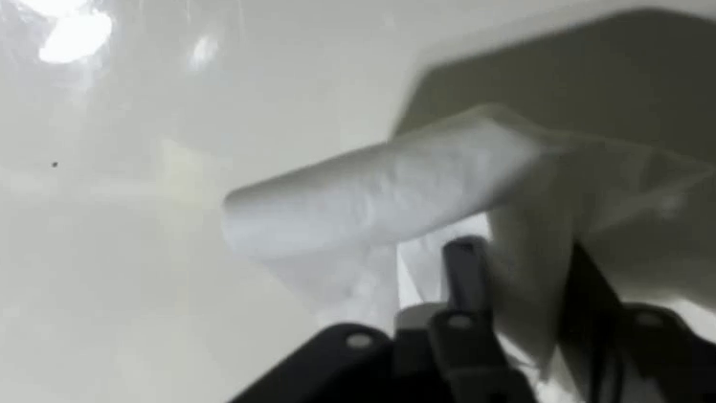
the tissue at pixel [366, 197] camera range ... 16.3 centimeters
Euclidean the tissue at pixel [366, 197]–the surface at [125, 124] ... 7.7 centimeters
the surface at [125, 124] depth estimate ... 19.8 centimeters
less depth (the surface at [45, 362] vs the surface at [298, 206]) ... the surface at [298, 206]
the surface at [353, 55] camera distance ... 17.4 centimeters
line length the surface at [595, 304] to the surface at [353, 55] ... 8.3 centimeters
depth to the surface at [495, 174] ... 15.2 centimeters
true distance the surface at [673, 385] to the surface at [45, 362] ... 22.4 centimeters
